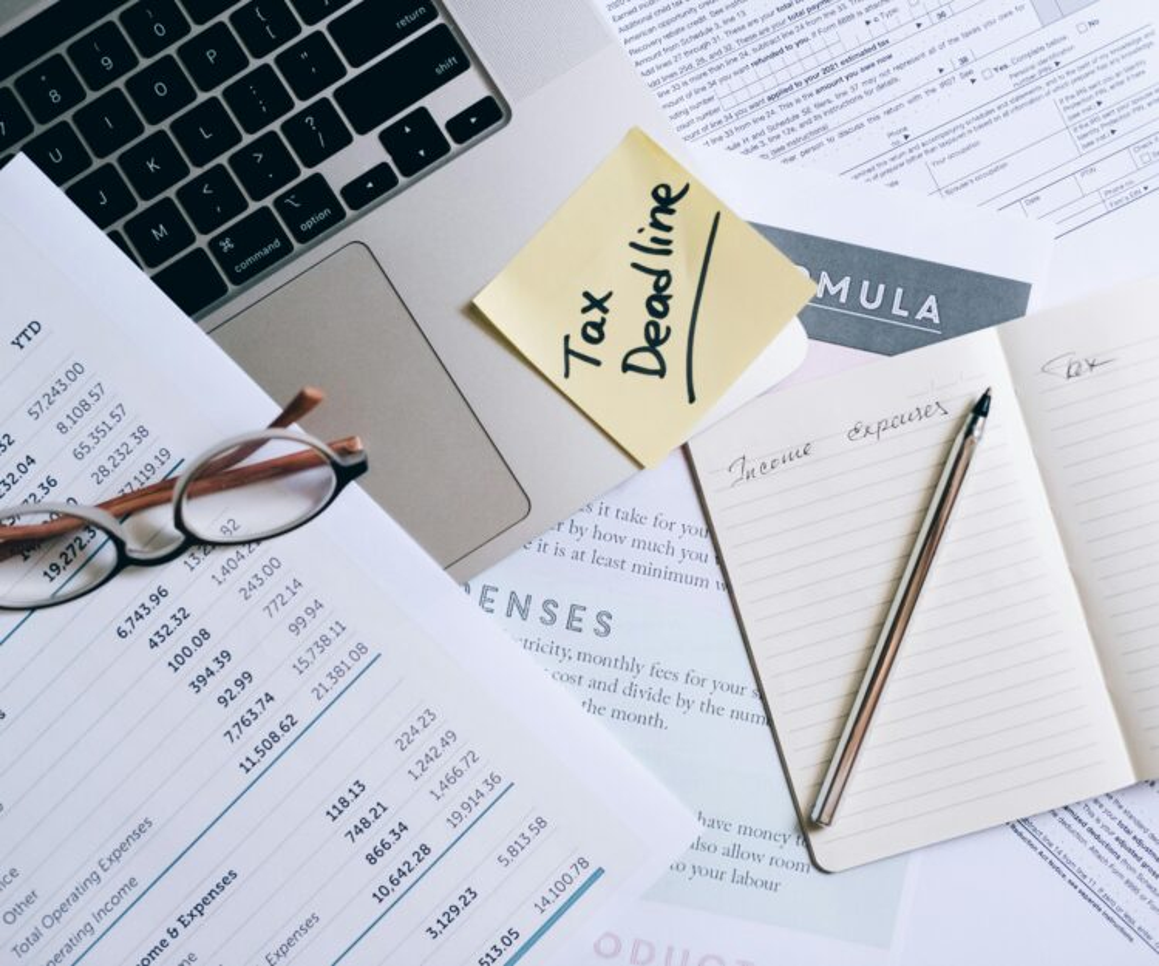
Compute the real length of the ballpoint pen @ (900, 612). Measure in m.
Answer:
About 0.146m, I think.
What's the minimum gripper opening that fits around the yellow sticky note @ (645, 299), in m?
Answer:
0.076m or so.
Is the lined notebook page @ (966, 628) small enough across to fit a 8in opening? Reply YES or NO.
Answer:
YES
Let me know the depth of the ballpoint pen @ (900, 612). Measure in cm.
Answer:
The depth is 54.6cm.
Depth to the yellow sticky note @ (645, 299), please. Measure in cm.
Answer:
I'd say 53.4cm.
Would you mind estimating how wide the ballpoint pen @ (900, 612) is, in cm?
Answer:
I'd estimate 0.7cm.
